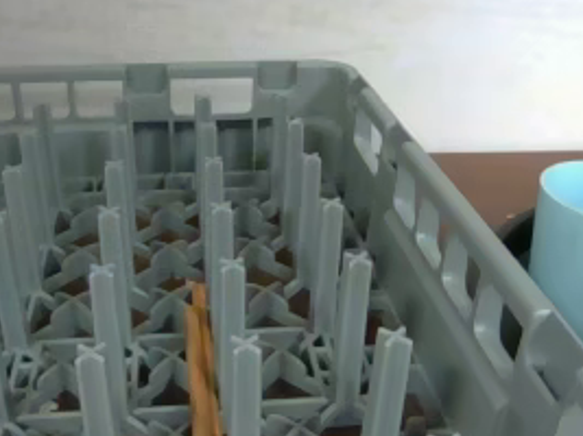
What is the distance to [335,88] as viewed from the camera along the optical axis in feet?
1.725

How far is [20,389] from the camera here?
0.330 m

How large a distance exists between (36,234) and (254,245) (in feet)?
0.454

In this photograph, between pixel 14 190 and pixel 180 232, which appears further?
pixel 180 232

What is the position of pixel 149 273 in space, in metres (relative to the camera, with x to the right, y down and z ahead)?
(-0.085, 0.033, 0.417)

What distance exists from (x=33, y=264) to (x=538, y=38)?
0.455 meters

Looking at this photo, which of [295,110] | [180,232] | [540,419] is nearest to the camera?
[540,419]

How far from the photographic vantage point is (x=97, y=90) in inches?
20.86

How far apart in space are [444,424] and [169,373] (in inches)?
5.23

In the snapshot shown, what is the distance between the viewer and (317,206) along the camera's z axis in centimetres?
40.4

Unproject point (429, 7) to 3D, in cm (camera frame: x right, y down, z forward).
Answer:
(11.1, -17.2, 60.0)

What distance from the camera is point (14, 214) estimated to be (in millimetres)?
381

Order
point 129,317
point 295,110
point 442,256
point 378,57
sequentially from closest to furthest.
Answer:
point 442,256 → point 129,317 → point 295,110 → point 378,57

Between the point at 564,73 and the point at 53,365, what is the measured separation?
19.72 inches

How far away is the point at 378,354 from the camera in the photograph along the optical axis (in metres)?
0.257

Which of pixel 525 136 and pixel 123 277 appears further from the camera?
pixel 525 136

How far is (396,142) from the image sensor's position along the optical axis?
0.403 m

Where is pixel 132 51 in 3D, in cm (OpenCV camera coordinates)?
(-13.2, -13.7, 58.1)

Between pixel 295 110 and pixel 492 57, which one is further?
pixel 492 57

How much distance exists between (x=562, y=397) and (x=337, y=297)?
5.72 inches

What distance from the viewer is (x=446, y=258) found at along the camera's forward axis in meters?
0.335

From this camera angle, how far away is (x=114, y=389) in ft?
1.064

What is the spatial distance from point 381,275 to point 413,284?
53 millimetres
